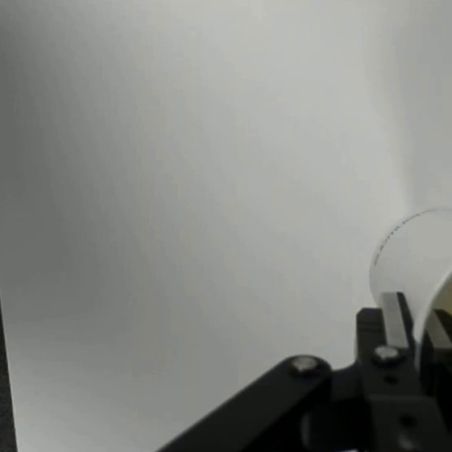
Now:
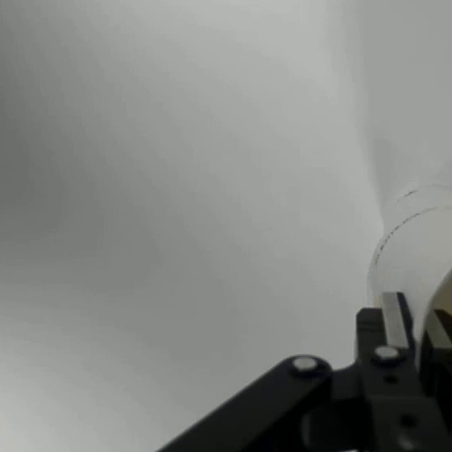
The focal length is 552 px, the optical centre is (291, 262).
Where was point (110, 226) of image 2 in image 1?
[159, 304]
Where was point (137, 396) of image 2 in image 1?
out of view
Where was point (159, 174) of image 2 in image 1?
[210, 260]
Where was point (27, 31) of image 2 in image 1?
[98, 127]
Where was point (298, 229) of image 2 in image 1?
[338, 316]
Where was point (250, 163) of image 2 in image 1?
[296, 255]
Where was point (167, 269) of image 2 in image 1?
[211, 347]
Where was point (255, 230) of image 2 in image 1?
[296, 315]
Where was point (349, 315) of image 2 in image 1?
hidden
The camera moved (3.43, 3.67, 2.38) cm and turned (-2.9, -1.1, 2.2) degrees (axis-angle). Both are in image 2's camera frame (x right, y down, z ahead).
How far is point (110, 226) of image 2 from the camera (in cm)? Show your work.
Match in image 1: (159, 304)
Lens distortion: small
Corrected for the turn = (159, 304) rotated by (2.9, 1.1, -2.2) degrees = (172, 281)
Disparity in x = 172 - 110 = 62 px
Pixels from centre = 172 - 291 = -119 px
Depth = (focal length × move right - pixels from centre × move ahead) / disparity = (552 × 3.43 - (-119) × 2.38) / 62 = (1893.36 - (-283.22)) / 62 = 2176.58 / 62 = 35.1 cm
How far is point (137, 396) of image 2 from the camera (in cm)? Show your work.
Match in image 1: out of view, so can't triangulate
Depth ≈ 39.8 cm
